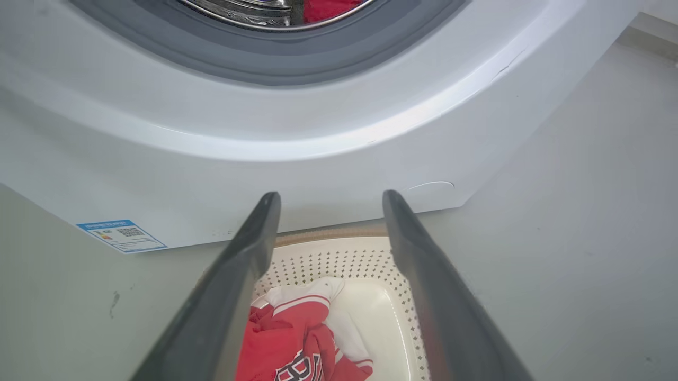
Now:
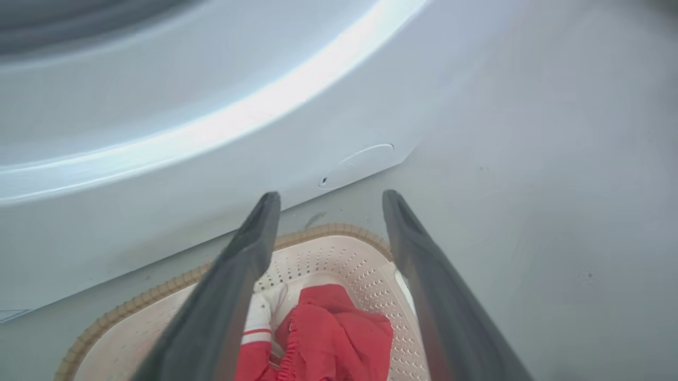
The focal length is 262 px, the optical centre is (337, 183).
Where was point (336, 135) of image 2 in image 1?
[410, 165]
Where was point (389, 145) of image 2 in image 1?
[448, 184]
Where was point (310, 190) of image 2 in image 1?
[377, 210]
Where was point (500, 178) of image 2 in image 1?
[555, 239]
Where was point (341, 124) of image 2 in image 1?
[415, 157]
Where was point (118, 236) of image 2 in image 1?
[247, 208]
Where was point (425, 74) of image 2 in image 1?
[482, 131]
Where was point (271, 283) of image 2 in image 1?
[335, 276]
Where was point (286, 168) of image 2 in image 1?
[368, 184]
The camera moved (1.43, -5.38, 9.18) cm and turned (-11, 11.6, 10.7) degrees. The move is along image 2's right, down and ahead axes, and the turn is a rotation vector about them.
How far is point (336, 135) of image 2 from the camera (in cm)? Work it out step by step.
Same point in image 1: (410, 165)
Lens distortion: small
Without the rotation = (410, 165) rotated by (11, -11.6, -10.7) degrees = (348, 106)
Disparity in y = 106 − 135 = -29 px
Pixels from centre = 106 − 183 = -77 px
Depth = (focal length × move down − pixels from centre × move ahead) ÷ disparity = (262 × (-5.38) − (-77) × 9.18) ÷ (-29) = (-1409.56 − (-706.86)) ÷ (-29) = -702.7 ÷ (-29) = 24.2 cm
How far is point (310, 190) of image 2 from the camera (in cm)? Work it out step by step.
Same point in image 1: (377, 210)
Lens distortion: small
Without the rotation = (377, 210) rotated by (11, -11.6, -10.7) degrees = (323, 157)
Disparity in y = 157 − 190 = -33 px
Pixels from centre = 157 − 183 = -26 px
Depth = (focal length × move down − pixels from centre × move ahead) ÷ disparity = (262 × (-5.38) − (-26) × 9.18) ÷ (-33) = (-1409.56 − (-238.68)) ÷ (-33) = -1170.88 ÷ (-33) = 35.5 cm
